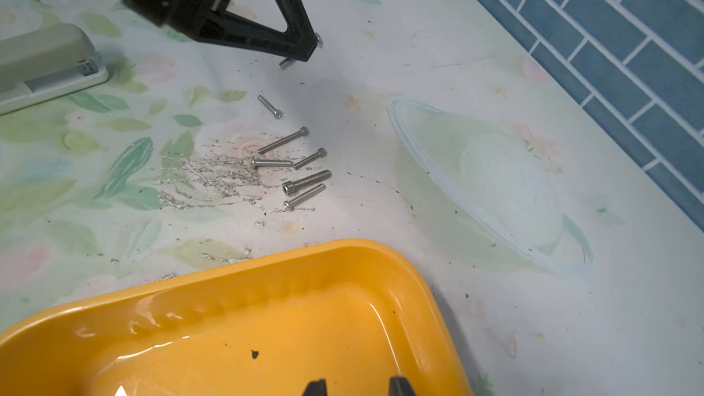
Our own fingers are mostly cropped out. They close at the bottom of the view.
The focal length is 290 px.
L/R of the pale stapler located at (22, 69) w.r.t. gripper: Left.
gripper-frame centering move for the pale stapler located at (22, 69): Left: 28.2 cm; up: 8.6 cm.
